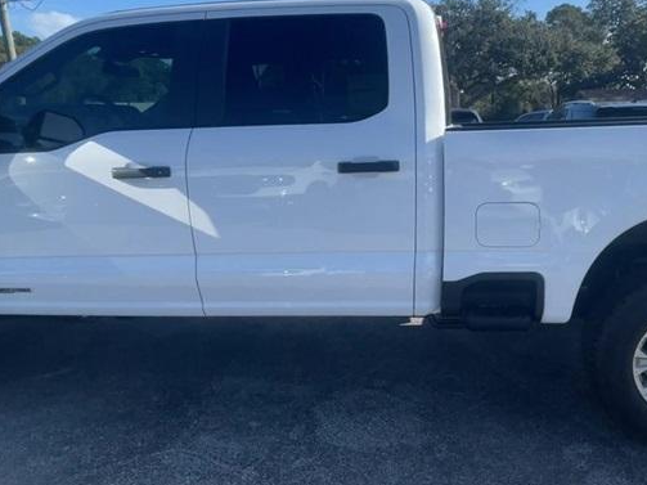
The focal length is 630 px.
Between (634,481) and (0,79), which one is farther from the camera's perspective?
(0,79)

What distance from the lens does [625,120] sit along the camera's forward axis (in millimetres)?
2711

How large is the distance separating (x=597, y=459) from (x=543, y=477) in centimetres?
33

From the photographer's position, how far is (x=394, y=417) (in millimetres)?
3434

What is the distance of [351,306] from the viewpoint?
124 inches

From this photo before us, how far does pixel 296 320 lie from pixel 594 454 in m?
2.56

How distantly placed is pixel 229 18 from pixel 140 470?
223 cm

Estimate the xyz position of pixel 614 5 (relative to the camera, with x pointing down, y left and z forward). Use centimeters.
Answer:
(-1491, -1828, 3685)

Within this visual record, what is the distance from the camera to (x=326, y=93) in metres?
3.08

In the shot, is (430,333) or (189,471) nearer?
(189,471)

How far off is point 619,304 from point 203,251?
79.5 inches

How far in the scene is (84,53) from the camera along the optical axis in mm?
3400

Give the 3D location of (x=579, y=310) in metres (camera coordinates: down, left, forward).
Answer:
(0.35, -1.29, 3.06)

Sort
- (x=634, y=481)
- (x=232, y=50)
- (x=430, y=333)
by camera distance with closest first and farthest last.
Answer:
(x=634, y=481) → (x=232, y=50) → (x=430, y=333)

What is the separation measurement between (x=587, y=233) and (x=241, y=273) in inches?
65.6

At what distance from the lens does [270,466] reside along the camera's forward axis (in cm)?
306

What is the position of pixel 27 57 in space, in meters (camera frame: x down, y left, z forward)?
(-0.95, 1.49, 3.39)

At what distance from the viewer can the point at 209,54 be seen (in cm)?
324

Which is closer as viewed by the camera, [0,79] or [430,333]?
[0,79]

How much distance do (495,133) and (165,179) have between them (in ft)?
5.23

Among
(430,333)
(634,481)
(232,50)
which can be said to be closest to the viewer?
(634,481)

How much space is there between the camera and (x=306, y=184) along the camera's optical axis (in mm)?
2996

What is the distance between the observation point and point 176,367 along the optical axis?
428cm
